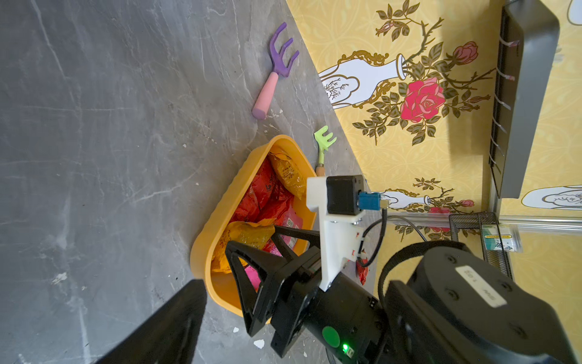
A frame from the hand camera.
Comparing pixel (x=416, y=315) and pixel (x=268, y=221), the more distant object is pixel (x=268, y=221).
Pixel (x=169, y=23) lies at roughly 10.5 in from the camera.
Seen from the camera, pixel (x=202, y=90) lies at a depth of 11.6 in.
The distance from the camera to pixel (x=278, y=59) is 16.8 in.
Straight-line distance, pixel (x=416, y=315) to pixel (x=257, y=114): 13.5 in.
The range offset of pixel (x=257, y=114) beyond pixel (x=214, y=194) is 2.5 in.
